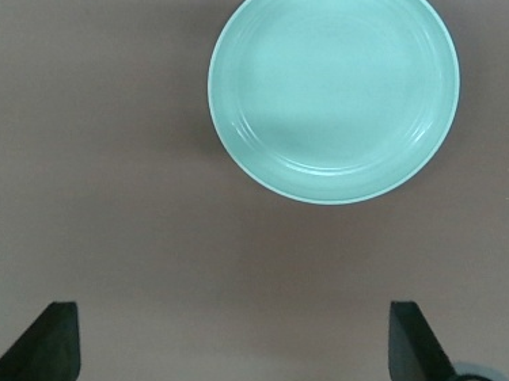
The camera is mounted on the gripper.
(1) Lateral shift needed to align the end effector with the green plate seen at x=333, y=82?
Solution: 63 mm right
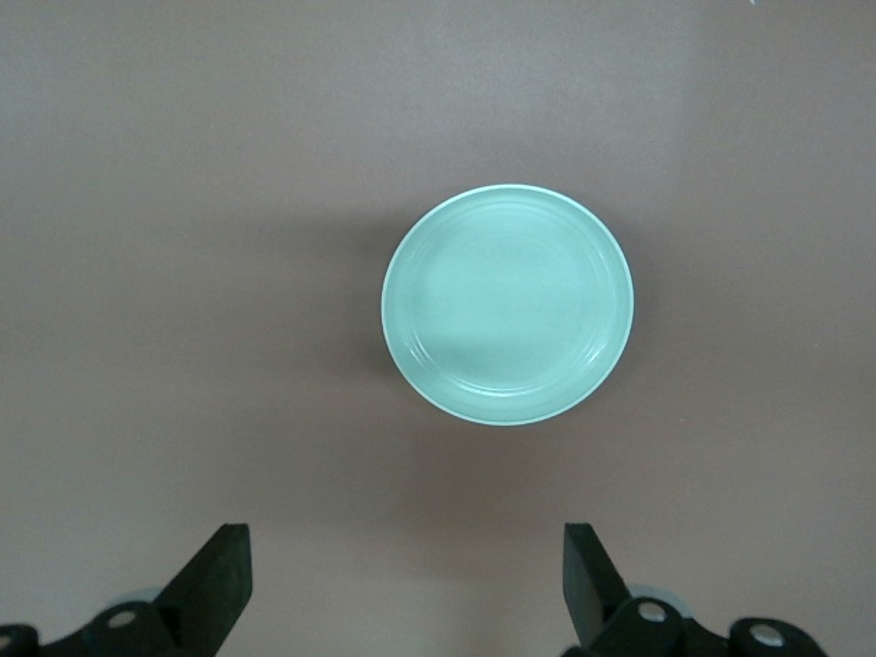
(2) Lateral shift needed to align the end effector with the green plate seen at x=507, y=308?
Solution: 63 mm right
